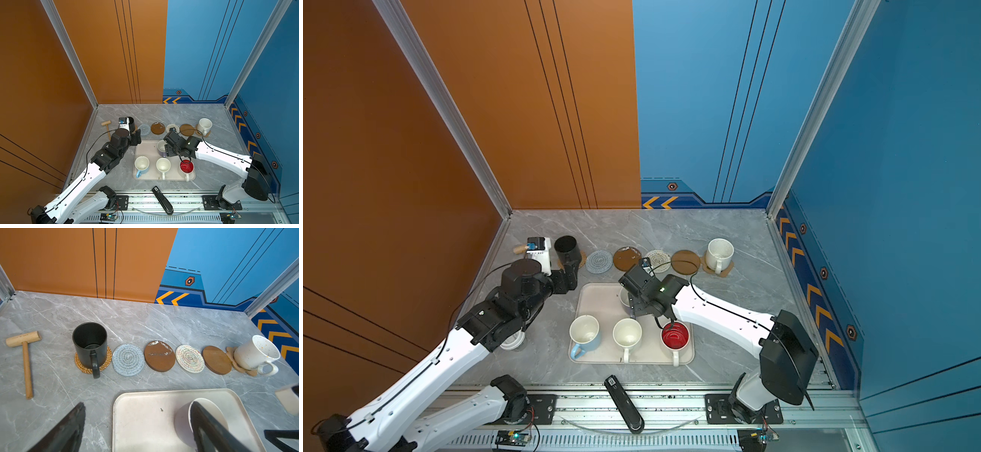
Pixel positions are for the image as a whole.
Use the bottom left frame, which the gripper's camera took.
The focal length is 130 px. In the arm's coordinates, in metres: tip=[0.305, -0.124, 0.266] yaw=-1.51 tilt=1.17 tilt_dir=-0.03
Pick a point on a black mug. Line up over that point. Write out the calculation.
Black mug: at (89, 342)
Going straight down, the gripper lands at: (114, 437)
Offset right in the image ≈ -0.099 m
Offset up in the image ≈ 0.215 m
Image right, in the arm's axes = (cos(yaw), sin(yaw)) = (cos(-1.51), sin(-1.51)) = (0.061, -0.998)
Image up, in the arm's axes = (-sin(yaw), cos(yaw)) = (0.998, 0.061)
Move = offset right × image right + offset up × image up = -0.099 × (0.061, -0.998) + 0.215 × (0.998, 0.061) = (0.209, 0.112) m
Target = tip + move = (0.305, -0.124) + (0.209, 0.112) = (0.514, -0.012) m
Distance to move = √(0.209² + 0.112²) = 0.237 m
Lined up already (within 0.02 m)? 0.237 ≥ 0.02, so no
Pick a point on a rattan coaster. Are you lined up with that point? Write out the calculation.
Rattan coaster: at (106, 361)
Going straight down, the gripper lands at: (114, 437)
Offset right in the image ≈ -0.044 m
Offset up in the image ≈ 0.172 m
Image right, in the arm's axes = (cos(yaw), sin(yaw)) = (cos(-1.51), sin(-1.51)) = (0.061, -0.998)
Image up, in the arm's axes = (-sin(yaw), cos(yaw)) = (0.998, 0.061)
Move = offset right × image right + offset up × image up = -0.044 × (0.061, -0.998) + 0.172 × (0.998, 0.061) = (0.169, 0.054) m
Target = tip + move = (0.305, -0.124) + (0.169, 0.054) = (0.474, -0.070) m
Distance to move = √(0.169² + 0.054²) = 0.177 m
Lined up (within 0.02 m)? 0.177 ≥ 0.02, so no
